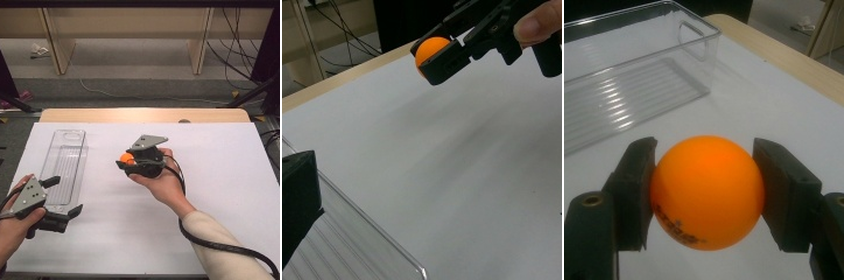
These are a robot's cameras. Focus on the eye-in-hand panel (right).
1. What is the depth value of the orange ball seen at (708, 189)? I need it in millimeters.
75
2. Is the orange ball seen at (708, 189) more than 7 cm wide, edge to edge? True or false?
False
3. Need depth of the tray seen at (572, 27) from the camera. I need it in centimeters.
25.6
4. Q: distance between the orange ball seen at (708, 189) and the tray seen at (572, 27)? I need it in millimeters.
251
